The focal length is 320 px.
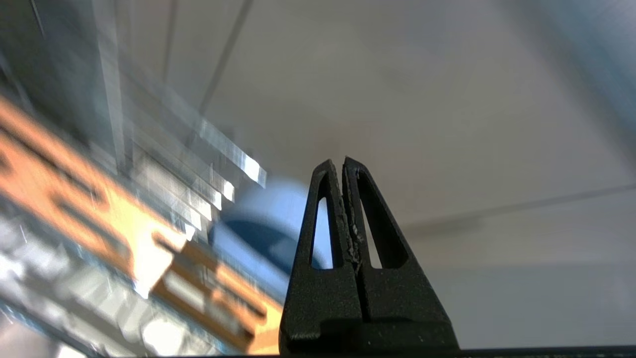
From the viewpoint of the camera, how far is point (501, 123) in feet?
0.859

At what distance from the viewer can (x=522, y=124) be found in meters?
0.256

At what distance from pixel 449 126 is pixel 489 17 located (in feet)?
0.322

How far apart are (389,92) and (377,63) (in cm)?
3.0

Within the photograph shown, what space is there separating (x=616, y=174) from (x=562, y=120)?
0.069 meters

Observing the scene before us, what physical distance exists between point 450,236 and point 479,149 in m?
0.161

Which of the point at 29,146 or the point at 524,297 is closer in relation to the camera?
the point at 29,146

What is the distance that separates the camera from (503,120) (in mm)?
260

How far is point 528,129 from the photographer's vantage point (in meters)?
0.256

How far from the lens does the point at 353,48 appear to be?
0.891 feet

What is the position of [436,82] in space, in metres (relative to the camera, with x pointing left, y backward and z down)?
(-0.098, -0.261, -0.084)

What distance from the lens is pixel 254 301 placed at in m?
0.296

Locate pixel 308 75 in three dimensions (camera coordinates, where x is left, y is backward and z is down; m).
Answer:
(0.007, -0.315, -0.107)

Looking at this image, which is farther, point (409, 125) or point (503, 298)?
point (503, 298)

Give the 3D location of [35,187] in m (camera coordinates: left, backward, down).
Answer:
(0.217, -0.248, 0.002)

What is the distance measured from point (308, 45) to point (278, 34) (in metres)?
0.031

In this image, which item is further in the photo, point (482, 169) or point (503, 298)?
point (503, 298)

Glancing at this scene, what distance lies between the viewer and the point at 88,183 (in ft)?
0.866

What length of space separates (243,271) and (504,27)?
279mm

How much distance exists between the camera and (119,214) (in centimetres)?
26.8

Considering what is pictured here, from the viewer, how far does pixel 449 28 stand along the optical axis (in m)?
0.225
